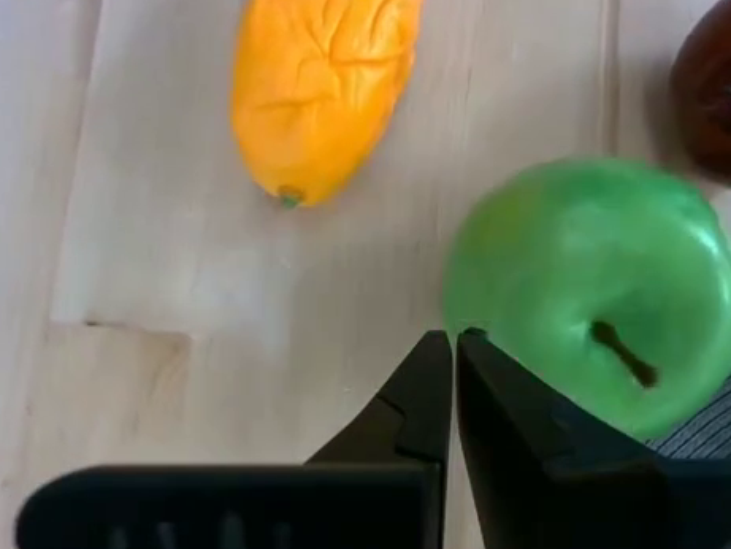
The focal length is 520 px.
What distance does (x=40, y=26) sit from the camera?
175 mm

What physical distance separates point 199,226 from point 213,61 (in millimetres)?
57

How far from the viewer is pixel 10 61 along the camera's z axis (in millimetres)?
173

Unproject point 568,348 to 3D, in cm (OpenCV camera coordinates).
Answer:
(5.5, 2.0, 13.4)

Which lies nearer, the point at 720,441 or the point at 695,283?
the point at 695,283

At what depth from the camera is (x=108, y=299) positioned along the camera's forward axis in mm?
172

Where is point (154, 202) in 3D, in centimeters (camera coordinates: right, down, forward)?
(-6.8, -2.4, 17.5)

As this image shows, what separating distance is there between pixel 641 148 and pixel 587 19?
5.5cm

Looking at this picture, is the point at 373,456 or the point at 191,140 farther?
the point at 191,140

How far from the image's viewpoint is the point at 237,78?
0.452ft

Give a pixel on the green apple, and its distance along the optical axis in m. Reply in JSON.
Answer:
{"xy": [597, 292], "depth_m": 0.134}

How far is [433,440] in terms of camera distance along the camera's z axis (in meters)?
0.063

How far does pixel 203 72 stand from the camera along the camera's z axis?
17.9 cm

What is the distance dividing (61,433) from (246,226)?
0.086 meters

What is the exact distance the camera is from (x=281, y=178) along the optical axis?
14.7cm

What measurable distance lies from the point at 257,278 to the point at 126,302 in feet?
0.136

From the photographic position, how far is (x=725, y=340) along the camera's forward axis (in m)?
0.130
